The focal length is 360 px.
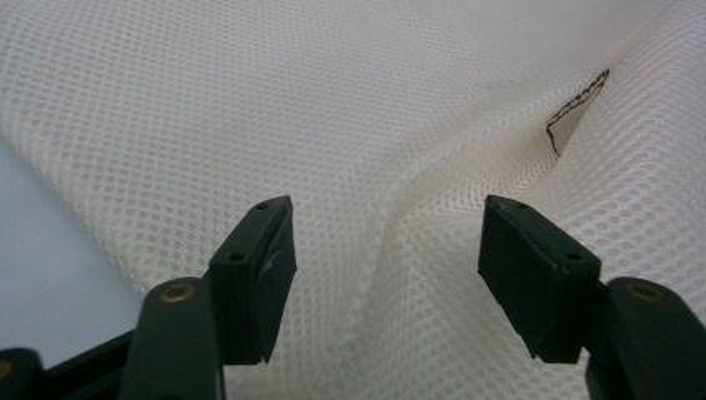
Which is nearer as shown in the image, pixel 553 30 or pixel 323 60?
pixel 323 60

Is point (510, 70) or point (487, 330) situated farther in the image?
point (510, 70)

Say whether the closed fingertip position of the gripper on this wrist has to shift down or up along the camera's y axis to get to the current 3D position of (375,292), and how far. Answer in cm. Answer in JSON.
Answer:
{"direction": "down", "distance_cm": 2.5}

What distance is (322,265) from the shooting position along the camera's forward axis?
13.3 centimetres

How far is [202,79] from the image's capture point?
170 mm

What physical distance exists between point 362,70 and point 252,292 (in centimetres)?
16.3

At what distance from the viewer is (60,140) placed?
127mm

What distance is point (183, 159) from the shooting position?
14.1 cm

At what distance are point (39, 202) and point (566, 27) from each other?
12.93 inches

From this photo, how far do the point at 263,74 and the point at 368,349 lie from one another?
14.0 centimetres

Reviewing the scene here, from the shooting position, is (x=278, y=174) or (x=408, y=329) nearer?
(x=408, y=329)

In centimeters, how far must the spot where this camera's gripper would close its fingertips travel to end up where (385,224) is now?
3.3

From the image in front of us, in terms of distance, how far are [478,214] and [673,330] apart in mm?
106

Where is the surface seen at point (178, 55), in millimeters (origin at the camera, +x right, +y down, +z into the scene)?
(-84, -70, 173)

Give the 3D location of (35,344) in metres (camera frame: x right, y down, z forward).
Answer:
(-0.102, 0.046, 0.115)

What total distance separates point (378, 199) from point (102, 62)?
13.6 cm

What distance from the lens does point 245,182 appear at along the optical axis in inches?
5.78

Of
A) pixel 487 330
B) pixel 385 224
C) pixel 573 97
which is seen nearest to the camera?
pixel 487 330

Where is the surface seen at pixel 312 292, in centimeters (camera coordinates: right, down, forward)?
(-1.4, 3.2, 12.4)

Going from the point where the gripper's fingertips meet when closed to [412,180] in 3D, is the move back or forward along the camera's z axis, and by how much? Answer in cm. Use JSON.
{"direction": "forward", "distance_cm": 4.9}

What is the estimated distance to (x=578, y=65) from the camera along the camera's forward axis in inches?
9.50

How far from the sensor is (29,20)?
0.158 meters

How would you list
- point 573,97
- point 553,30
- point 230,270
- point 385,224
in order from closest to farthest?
point 230,270 < point 385,224 < point 573,97 < point 553,30

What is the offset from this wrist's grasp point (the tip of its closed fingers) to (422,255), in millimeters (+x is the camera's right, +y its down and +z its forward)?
(16, 13, 19)

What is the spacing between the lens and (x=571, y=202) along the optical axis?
0.147 metres

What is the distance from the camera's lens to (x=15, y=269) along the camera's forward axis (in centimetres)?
12.4

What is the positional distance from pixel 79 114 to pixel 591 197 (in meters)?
0.200
